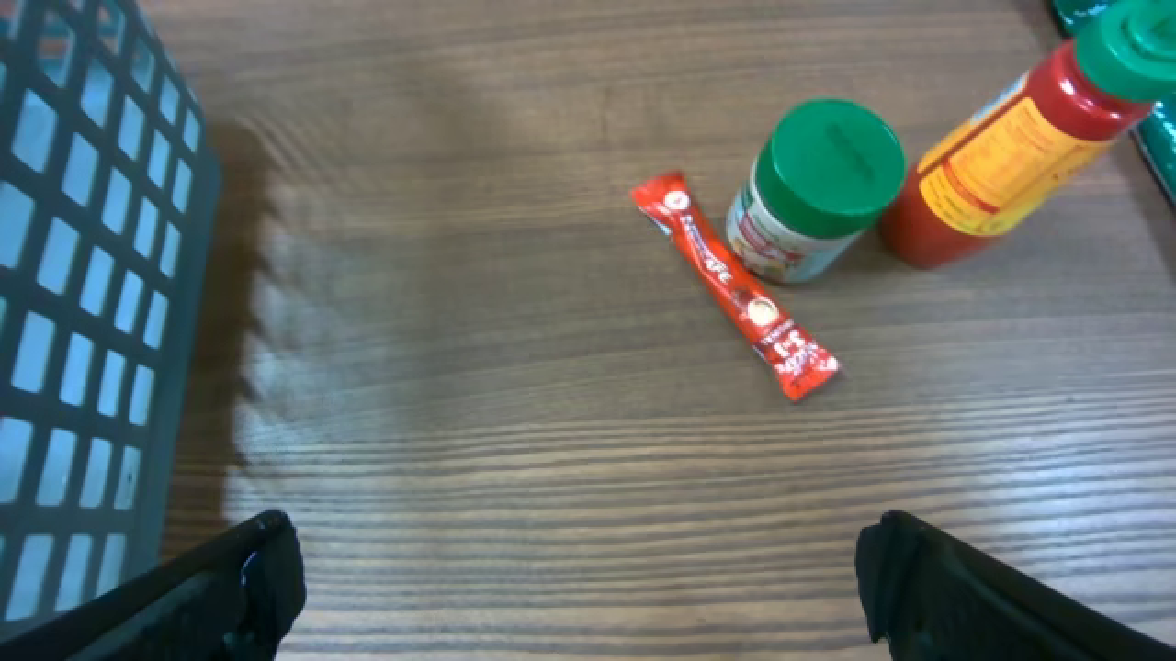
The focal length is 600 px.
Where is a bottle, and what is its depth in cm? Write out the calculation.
Pixel: (1035, 136)
Endpoints: (1006, 92), (1073, 173)
Apparent size = √((1073 − 1006)² + (173 − 92)²) = 105 px
Actual size ≈ 4.7 cm
Distance from the camera = focal length × actual size / apparent size = 600 × 4.7 / 105 = 26.9 cm
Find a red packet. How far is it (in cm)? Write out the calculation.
Pixel: (802, 360)
Endpoints: (655, 178), (818, 386)
Apparent size = √((818 − 655)² + (386 − 178)²) = 264 px
Actual size ≈ 15.4 cm
Distance from the camera = focal length × actual size / apparent size = 600 × 15.4 / 264 = 35.0 cm
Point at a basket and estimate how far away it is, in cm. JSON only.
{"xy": [107, 162], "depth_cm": 24.1}
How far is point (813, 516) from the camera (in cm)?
31.1
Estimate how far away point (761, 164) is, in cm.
29.7
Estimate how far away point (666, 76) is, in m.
0.40
